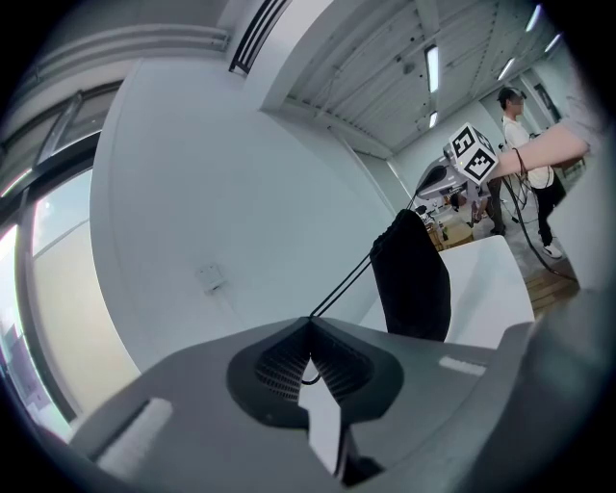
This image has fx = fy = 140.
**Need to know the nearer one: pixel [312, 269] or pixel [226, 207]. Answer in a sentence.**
Checking pixel [312, 269] against pixel [226, 207], the one with less depth is pixel [226, 207].

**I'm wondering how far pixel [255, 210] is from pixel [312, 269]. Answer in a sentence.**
The distance of pixel [312, 269] from pixel [255, 210] is about 40.2 centimetres.

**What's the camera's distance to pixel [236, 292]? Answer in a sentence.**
In this image, the depth of pixel [236, 292] is roughly 49.2 centimetres.

